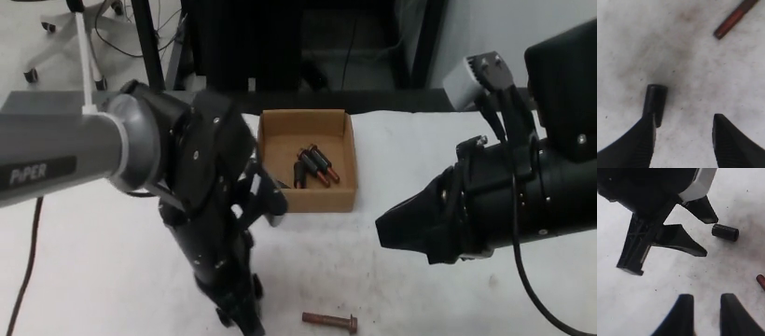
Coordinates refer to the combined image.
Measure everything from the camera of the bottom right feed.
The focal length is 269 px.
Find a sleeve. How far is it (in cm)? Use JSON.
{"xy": [725, 233], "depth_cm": 36.0}
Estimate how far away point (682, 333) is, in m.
0.08
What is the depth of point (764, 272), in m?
0.33
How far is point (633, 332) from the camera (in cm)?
36.7
